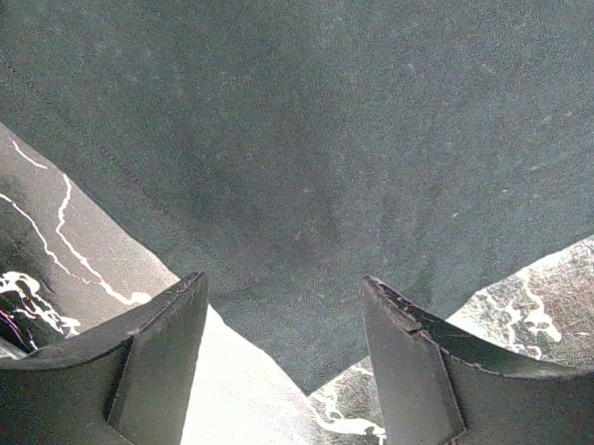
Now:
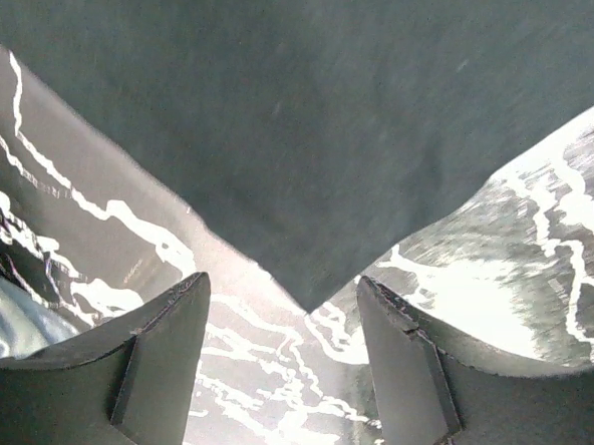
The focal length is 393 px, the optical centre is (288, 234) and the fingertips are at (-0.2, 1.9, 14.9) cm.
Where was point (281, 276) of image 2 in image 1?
[285, 362]
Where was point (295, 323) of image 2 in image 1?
[292, 399]
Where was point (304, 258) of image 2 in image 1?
[307, 348]
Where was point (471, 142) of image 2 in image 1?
[458, 270]
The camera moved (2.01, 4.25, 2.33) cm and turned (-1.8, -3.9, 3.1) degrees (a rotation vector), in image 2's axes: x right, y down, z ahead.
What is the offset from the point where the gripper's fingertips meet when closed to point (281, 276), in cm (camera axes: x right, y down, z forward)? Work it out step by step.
Match in image 1: (285, 362)
Lens distortion: small
Without the rotation = (285, 362) rotated by (1.8, 3.9, -3.1) degrees = (318, 348)
Parallax in y = 348 − 276 = 72 px
Pixels from centre = 348 − 234 = 114 px
Depth = (focal length × move down − pixels from centre × move ahead) ÷ parallax = (393 × 4.25 − 114 × 2.33) ÷ 72 = (1670.25 − 265.62) ÷ 72 = 1404.63 ÷ 72 = 19.5 cm
Right of the camera = (x − centre x) × depth ÷ focal length = (281 − 288) × 19.5 ÷ 393 = -0.3 cm
Down from the camera = (y − centre y) × depth ÷ focal length = (276 − 234) × 19.5 ÷ 393 = 2.1 cm
Offset = (right, down, depth) − fingertips = (-0.3, 2.1, 19.5) − (-0.2, 1.9, 14.9) = (-0.1, 0.2, 4.6) cm
Between the fingers? no
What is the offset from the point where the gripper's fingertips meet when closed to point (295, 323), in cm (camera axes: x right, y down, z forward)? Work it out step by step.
Match in image 1: (292, 399)
Lens distortion: small
Without the rotation = (292, 399) rotated by (1.8, 3.9, -3.1) degrees = (327, 384)
Parallax in y = 384 − 323 = 61 px
Pixels from centre = 384 − 234 = 150 px
Depth = (focal length × move down − pixels from centre × move ahead) ÷ parallax = (393 × 4.25 − 150 × 2.33) ÷ 61 = (1670.25 − 349.5) ÷ 61 = 1320.75 ÷ 61 = 21.7 cm
Right of the camera = (x − centre x) × depth ÷ focal length = (295 − 288) × 21.7 ÷ 393 = 0.4 cm
Down from the camera = (y − centre y) × depth ÷ focal length = (323 − 234) × 21.7 ÷ 393 = 4.9 cm
Offset = (right, down, depth) − fingertips = (0.4, 4.9, 21.7) − (-0.2, 1.9, 14.9) = (0.6, 3.0, 6.8) cm
Between the fingers? no
